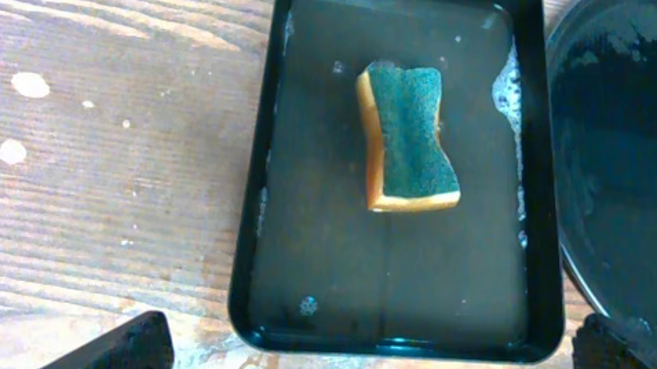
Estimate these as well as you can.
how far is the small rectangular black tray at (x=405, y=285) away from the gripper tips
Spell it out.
nineteen centimetres
